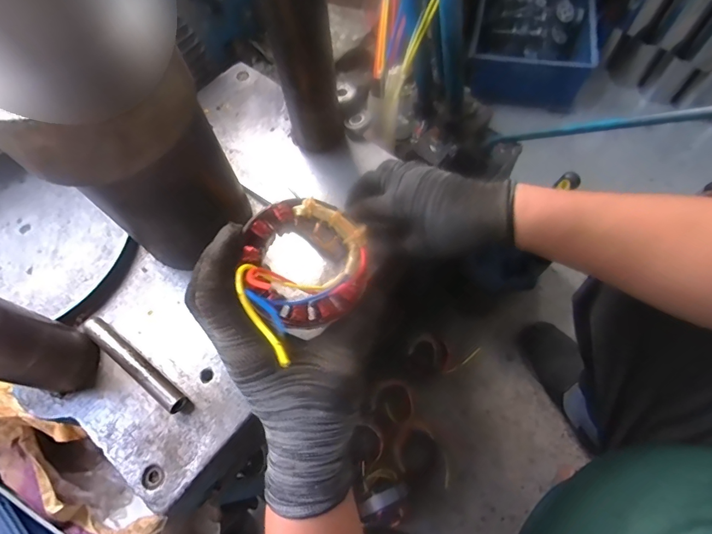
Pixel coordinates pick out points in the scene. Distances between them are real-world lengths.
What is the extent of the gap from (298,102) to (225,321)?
0.33 meters

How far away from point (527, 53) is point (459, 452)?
100.5 centimetres

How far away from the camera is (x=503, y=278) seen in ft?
2.29

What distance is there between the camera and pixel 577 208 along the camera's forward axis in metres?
0.36

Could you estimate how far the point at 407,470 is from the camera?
74.2cm

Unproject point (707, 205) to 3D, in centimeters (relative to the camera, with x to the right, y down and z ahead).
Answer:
(29.3, -5.1, 34.8)

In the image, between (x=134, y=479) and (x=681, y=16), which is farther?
(x=681, y=16)

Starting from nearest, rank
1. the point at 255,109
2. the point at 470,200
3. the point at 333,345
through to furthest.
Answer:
the point at 333,345 → the point at 470,200 → the point at 255,109

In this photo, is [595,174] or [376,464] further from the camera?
[595,174]

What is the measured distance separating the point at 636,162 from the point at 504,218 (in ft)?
2.83

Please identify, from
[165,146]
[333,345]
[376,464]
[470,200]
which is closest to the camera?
[333,345]

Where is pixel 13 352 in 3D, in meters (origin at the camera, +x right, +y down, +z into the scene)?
(-0.292, 0.072, 0.355)

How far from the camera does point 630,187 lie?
3.261 ft

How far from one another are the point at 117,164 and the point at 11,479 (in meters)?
0.69

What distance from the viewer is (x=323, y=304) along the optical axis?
0.899 feet

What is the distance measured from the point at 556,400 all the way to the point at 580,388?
128 mm

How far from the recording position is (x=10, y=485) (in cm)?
67.8

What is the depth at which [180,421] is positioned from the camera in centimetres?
41.5

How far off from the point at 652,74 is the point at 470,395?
92.8 centimetres

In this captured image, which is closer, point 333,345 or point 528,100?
point 333,345

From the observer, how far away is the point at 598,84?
3.416 feet

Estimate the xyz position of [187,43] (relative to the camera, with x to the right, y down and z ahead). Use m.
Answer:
(-0.279, -0.369, 0.689)

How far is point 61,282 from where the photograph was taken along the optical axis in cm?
46.3
